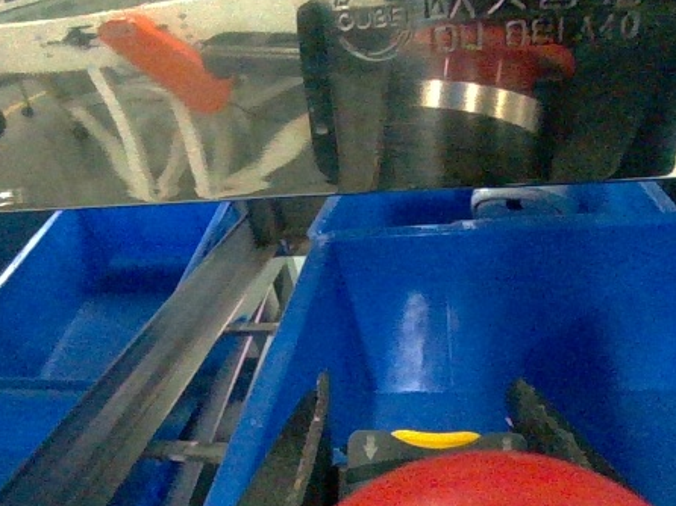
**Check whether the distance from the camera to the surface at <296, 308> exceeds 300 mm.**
yes

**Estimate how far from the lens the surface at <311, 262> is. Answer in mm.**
about 489 mm

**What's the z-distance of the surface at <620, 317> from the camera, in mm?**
about 511 mm

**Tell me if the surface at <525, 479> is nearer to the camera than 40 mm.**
no

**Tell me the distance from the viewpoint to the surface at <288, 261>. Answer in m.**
about 1.060 m

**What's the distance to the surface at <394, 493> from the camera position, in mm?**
about 68 mm

